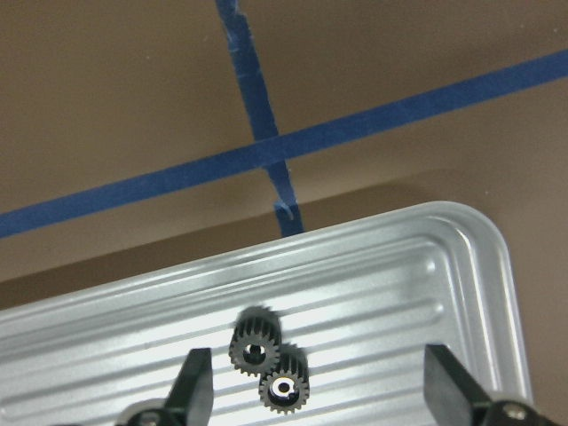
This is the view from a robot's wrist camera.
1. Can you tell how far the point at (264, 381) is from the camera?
17.0 centimeters.
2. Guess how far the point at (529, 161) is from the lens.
16.6 centimeters.
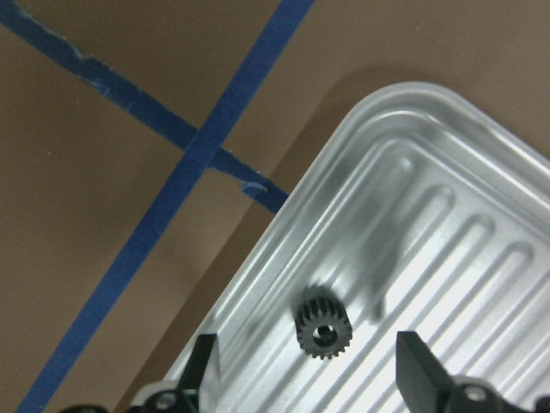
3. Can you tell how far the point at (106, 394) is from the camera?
17.2 centimeters.
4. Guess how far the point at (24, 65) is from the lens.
14.5 centimeters.
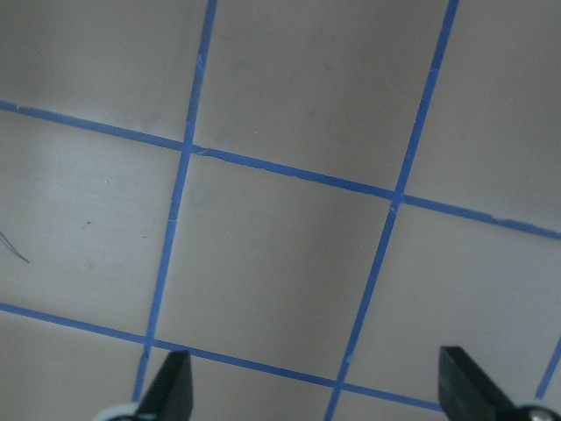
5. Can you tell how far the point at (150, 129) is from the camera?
44.3 centimeters.
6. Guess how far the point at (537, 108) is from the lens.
42.6 centimeters.
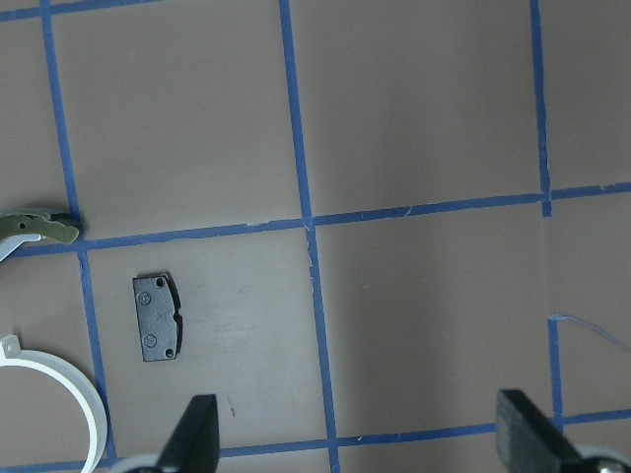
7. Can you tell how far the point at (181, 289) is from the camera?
47.8 centimeters.
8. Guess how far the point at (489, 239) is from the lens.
46.8 centimeters.
